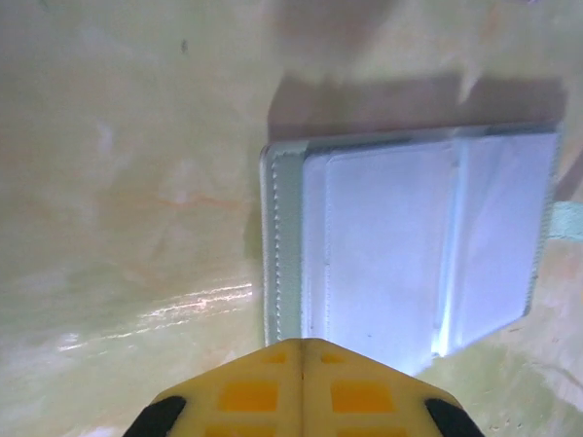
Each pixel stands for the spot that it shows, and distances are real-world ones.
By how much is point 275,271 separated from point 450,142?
0.08 metres

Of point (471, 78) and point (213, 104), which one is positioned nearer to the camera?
point (213, 104)

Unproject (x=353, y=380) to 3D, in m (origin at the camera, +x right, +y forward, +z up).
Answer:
(0.012, 0.071, -0.030)

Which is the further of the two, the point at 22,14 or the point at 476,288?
the point at 476,288

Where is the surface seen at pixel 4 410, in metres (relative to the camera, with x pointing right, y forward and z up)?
(-0.069, 0.093, -0.046)

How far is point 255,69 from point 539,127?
0.14m

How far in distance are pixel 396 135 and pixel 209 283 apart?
0.263ft

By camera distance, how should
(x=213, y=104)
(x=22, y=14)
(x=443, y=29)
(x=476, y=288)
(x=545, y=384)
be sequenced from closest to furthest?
1. (x=22, y=14)
2. (x=213, y=104)
3. (x=443, y=29)
4. (x=476, y=288)
5. (x=545, y=384)

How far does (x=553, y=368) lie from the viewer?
0.851 feet

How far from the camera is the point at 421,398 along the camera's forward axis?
6.3 centimetres

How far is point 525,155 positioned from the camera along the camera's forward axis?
161mm

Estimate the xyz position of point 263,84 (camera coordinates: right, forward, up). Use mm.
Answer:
(-8, 104, 37)

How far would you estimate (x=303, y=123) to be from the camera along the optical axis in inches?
4.46

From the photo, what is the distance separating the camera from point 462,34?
5.37 inches

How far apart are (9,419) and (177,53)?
98mm

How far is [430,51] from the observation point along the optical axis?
0.430ft

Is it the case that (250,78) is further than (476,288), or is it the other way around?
(476,288)

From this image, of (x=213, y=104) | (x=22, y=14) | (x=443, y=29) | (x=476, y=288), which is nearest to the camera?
(x=22, y=14)

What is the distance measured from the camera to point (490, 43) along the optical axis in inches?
5.70

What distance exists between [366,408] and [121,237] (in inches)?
2.71

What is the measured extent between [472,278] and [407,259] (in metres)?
0.05

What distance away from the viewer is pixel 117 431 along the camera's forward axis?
10.9 cm

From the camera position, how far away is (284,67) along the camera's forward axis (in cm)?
10.6
